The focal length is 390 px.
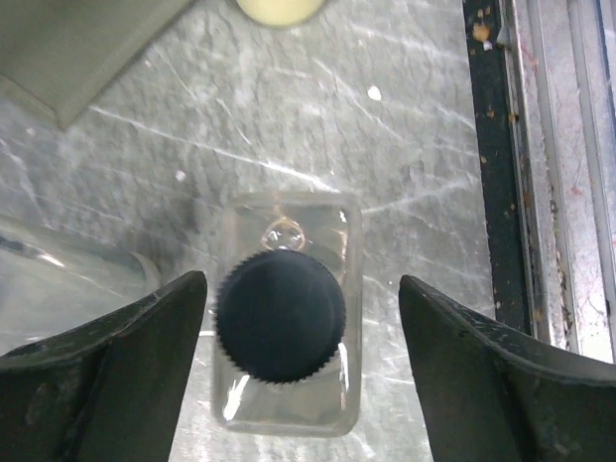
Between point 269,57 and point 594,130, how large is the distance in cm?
24.8

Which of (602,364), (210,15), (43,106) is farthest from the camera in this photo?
(210,15)

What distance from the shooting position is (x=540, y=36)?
295 mm

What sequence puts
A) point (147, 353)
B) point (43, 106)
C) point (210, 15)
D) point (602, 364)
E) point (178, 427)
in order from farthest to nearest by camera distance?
point (210, 15), point (43, 106), point (178, 427), point (147, 353), point (602, 364)

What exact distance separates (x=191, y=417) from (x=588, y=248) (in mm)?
303

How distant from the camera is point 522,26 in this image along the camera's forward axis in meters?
0.297

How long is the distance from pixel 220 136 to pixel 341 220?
113 millimetres

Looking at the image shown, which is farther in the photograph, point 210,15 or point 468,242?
point 210,15

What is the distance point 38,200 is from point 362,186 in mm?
251

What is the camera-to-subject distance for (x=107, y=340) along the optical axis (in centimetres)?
8.3

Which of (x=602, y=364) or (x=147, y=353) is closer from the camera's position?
(x=602, y=364)

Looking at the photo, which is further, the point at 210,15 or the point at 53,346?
the point at 210,15

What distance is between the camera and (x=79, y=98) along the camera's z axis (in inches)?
11.84

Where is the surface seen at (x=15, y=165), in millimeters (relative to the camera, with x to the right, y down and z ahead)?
(-232, -52, 304)

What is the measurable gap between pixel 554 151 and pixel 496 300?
0.382 ft

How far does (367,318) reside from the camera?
0.896ft

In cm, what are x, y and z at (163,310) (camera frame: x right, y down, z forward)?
(-4.1, 2.3, 11.0)

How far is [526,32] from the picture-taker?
29.6 cm

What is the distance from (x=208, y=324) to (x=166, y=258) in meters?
0.058

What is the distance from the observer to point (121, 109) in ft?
1.002

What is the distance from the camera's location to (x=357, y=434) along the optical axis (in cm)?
26.3

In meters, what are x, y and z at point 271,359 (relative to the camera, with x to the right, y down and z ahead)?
(-0.009, 0.033, 0.100)

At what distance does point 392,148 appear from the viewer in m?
0.289
